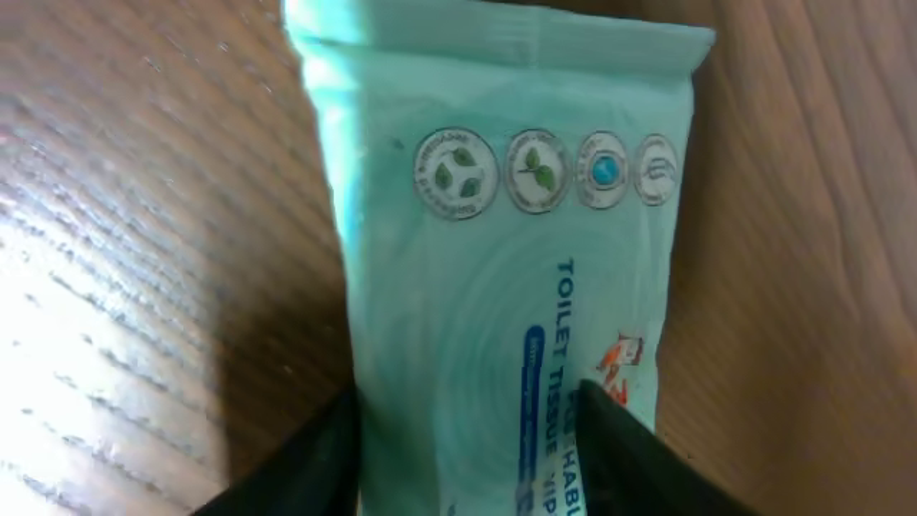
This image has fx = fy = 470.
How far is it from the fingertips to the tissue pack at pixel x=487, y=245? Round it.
The gap is 4 centimetres.

